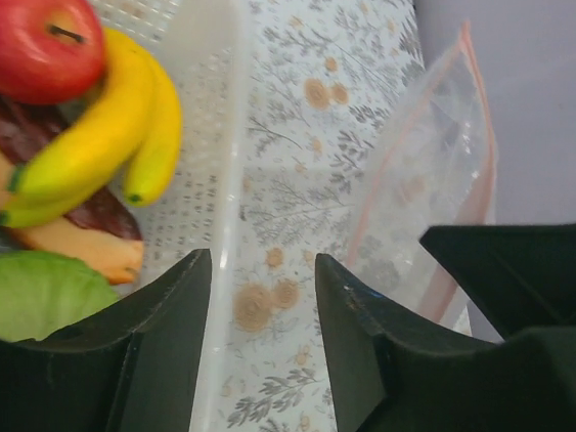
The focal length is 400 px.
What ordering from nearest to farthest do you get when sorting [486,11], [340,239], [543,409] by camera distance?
[543,409] < [340,239] < [486,11]

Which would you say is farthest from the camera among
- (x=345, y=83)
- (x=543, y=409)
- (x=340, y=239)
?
(x=345, y=83)

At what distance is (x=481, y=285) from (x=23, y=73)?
27.2 cm

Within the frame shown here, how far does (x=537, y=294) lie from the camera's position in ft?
0.616

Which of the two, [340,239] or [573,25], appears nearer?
[340,239]

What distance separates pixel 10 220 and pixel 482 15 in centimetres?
68.1

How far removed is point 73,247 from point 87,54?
0.126 m

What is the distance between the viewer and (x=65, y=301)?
8.30 inches

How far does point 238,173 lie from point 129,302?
188 mm

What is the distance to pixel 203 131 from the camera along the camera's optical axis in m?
0.299

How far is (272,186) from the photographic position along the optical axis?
42.3 cm

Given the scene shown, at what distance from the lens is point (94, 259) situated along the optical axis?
10.79 inches

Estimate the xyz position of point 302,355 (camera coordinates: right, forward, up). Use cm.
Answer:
(1.4, 41.1, -14.2)

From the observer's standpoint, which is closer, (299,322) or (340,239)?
(299,322)

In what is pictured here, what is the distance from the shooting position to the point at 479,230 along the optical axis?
20.9 centimetres

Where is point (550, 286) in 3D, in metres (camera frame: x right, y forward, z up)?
(0.118, 0.185, -0.031)

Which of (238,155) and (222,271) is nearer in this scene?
(222,271)

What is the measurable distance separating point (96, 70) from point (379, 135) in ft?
1.272

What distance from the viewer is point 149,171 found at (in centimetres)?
25.5

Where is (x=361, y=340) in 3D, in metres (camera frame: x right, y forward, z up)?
(0.015, 0.081, -0.025)

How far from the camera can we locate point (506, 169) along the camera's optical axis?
0.596 metres

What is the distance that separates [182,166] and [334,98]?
0.869 feet

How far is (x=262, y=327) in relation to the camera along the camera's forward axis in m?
0.388
